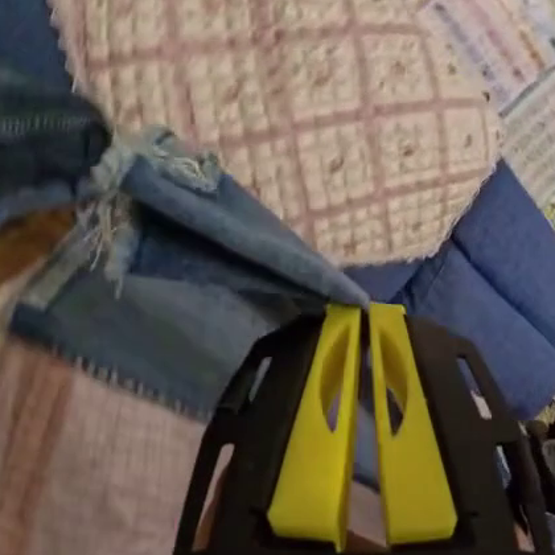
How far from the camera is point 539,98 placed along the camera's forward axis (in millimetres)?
1275

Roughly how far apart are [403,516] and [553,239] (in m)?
1.593

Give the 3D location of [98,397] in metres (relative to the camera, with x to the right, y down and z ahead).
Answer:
(-0.257, 0.159, 0.486)

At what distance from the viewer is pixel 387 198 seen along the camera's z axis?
2.986ft

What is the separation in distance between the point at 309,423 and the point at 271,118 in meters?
0.797

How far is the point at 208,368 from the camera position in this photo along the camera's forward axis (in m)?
0.654

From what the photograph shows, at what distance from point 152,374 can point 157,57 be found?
610mm

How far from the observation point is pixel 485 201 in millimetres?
1079

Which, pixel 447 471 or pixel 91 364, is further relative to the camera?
pixel 91 364

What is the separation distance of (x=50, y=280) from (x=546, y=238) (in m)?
1.553

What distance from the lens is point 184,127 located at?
74.6 centimetres

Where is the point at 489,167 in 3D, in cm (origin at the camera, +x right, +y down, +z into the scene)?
(63.3, -35.5, 99.0)

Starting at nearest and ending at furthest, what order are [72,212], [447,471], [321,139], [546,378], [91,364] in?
[447,471]
[91,364]
[72,212]
[321,139]
[546,378]

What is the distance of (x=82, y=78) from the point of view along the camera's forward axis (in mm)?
659

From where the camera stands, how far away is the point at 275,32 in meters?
0.738

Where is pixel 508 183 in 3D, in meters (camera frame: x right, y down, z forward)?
(0.789, -0.350, 1.112)

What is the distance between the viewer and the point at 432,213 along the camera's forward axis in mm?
973

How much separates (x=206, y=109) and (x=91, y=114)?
0.246 meters

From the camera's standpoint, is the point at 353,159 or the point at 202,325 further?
the point at 353,159

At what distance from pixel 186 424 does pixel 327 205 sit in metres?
0.576

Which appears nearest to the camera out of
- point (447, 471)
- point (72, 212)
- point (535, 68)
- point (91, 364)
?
point (447, 471)

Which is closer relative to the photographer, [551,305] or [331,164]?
[331,164]

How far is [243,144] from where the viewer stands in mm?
784
